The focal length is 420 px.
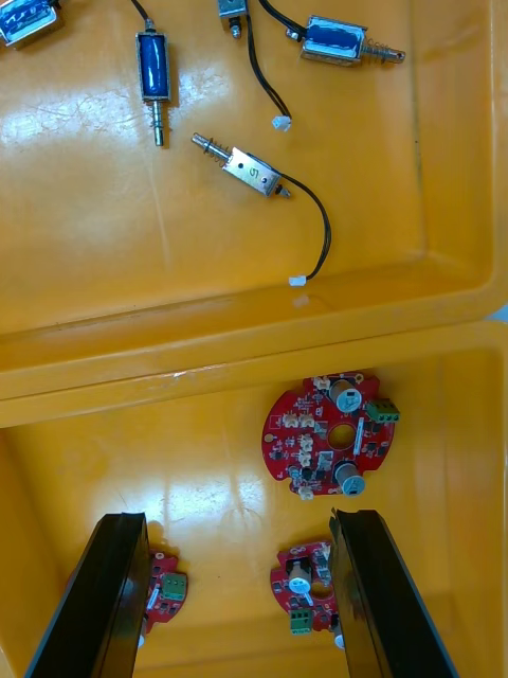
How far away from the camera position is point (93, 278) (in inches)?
10.10

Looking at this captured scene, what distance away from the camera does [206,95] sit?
0.226 metres

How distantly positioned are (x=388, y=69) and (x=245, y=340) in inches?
6.51

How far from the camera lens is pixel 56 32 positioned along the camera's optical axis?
0.219 meters

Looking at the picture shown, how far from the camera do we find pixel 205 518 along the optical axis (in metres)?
0.306

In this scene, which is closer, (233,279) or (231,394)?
(233,279)

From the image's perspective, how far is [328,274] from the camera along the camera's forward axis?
254 mm

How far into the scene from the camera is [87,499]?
30.3 centimetres

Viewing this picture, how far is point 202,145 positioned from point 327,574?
30.7cm

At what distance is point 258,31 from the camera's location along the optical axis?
21.7cm

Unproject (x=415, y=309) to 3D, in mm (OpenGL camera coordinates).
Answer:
(80, 9, -193)

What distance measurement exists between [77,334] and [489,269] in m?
0.218

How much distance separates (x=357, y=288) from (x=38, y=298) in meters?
0.194

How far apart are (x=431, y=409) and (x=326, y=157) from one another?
17.7 cm

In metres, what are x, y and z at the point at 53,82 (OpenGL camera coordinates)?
(-0.105, 0.135, -0.226)

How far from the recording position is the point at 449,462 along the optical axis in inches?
11.17

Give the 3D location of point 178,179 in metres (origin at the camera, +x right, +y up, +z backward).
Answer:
(-0.038, 0.086, -0.240)

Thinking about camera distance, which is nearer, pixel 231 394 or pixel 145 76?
pixel 145 76

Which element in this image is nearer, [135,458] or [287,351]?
[287,351]

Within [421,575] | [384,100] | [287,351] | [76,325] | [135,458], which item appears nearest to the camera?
[287,351]

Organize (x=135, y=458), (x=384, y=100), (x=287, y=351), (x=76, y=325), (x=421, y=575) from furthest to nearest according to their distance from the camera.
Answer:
(x=421, y=575) → (x=135, y=458) → (x=76, y=325) → (x=384, y=100) → (x=287, y=351)

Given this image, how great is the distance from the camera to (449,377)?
26.5 centimetres

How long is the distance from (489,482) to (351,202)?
0.581ft
